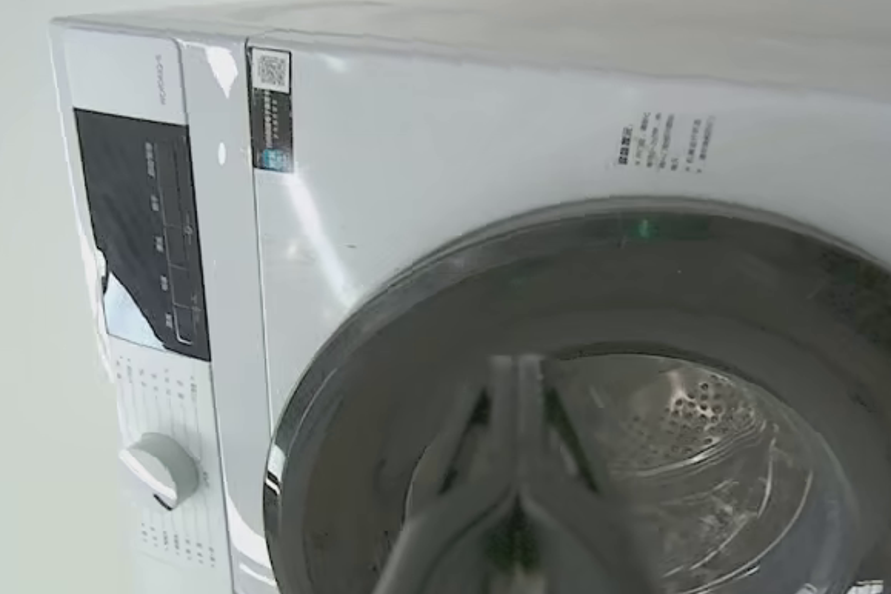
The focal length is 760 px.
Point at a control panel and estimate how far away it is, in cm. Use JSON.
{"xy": [142, 239], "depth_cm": 47.7}
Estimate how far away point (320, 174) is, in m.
0.436
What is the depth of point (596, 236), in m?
0.387
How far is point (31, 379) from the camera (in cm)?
124.0
